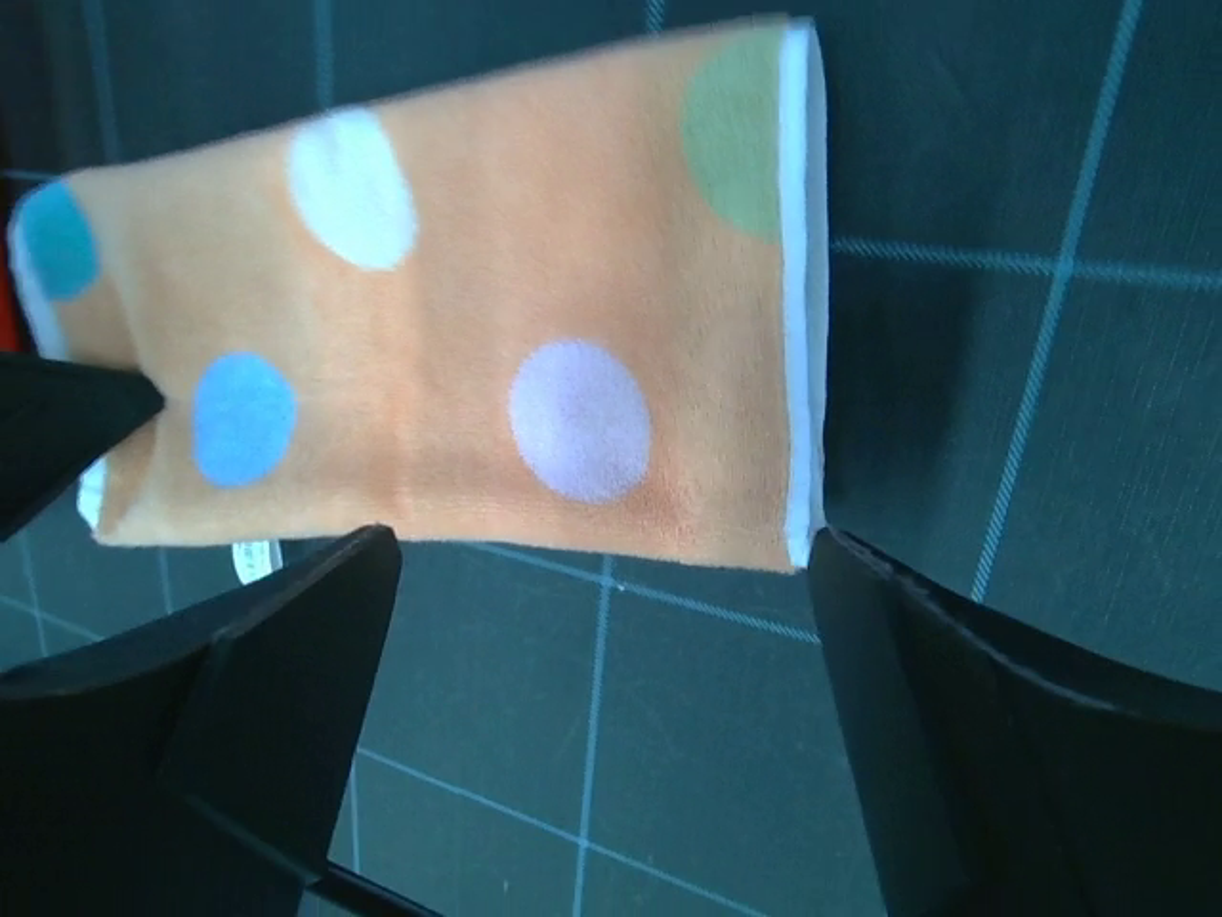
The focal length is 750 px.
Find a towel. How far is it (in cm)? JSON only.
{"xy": [506, 306], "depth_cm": 20.2}
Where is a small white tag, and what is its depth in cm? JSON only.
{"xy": [256, 558], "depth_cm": 29.2}
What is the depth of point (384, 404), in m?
0.224
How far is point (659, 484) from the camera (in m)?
0.194
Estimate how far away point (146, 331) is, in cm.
24.4
